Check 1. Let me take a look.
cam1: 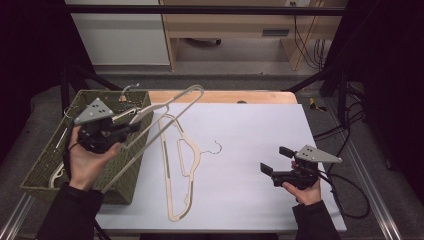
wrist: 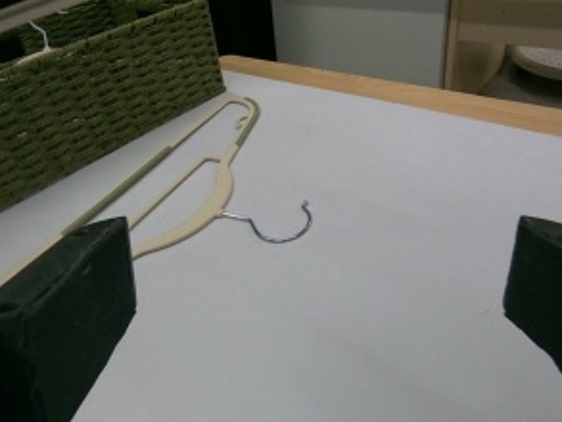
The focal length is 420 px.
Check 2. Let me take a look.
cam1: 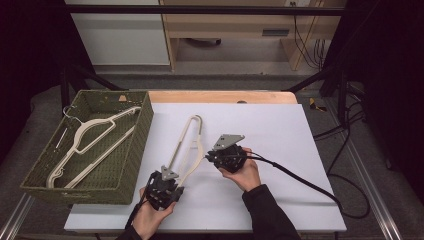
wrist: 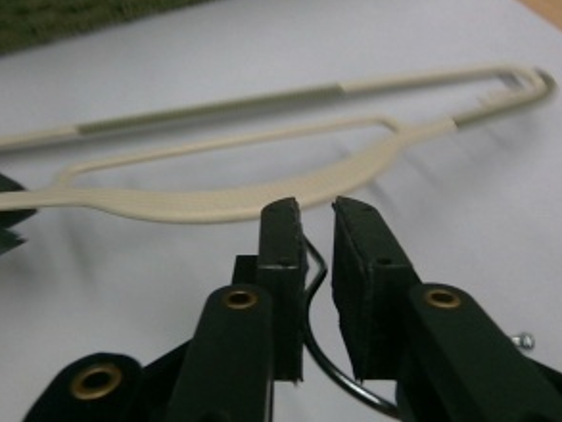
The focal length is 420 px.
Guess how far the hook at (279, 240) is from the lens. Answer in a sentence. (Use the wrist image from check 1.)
The depth is 0.316 m.
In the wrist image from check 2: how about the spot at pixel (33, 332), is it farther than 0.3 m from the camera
no
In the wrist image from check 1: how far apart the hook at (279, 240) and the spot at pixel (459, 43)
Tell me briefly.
Around 1.371 m, point to point.
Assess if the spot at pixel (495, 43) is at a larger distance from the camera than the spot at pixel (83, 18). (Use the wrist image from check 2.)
yes
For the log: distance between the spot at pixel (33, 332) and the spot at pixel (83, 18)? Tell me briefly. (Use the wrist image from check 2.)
Straight line: 0.194 m.
